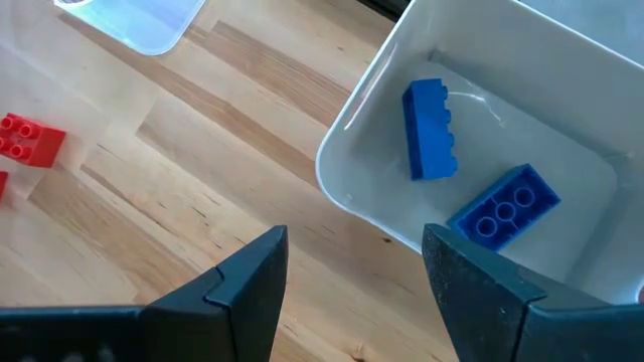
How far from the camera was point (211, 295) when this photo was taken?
0.062 metres

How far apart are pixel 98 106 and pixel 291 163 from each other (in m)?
0.163

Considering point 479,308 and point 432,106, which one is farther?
point 432,106

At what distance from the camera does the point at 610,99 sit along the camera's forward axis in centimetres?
18.8

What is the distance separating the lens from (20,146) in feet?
0.781

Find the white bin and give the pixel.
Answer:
[347, 131]

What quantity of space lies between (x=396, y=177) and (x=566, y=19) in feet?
0.587

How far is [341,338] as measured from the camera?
0.782 ft

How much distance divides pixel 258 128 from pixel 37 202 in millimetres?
184

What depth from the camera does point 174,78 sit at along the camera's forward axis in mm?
258

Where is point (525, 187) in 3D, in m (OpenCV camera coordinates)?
(0.132, 0.003, 0.216)

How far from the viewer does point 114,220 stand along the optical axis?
0.251 metres

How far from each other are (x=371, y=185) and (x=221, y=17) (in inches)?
7.06

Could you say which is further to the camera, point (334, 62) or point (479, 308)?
point (334, 62)

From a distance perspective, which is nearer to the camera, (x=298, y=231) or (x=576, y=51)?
(x=576, y=51)

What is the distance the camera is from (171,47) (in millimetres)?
259

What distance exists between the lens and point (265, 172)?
25.0 cm

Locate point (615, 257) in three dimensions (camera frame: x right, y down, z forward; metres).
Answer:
(0.186, 0.049, 0.209)
